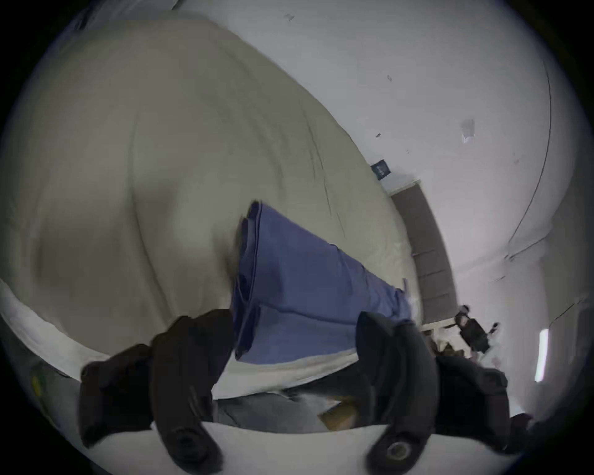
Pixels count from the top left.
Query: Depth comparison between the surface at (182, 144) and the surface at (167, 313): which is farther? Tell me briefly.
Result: The surface at (182, 144), I'd say.
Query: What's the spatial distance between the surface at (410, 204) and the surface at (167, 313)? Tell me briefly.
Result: Straight line: 160.4 cm.
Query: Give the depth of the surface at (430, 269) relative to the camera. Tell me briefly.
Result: The surface at (430, 269) sits about 97.1 cm away.
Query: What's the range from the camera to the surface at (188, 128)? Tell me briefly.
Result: Roughly 14.7 cm.
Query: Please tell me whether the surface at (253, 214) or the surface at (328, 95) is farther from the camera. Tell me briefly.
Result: The surface at (328, 95) lies farther out.
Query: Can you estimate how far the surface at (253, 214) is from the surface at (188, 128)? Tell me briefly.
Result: The distance is about 12.9 cm.
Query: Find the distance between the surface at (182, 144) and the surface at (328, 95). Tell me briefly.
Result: 107.1 cm
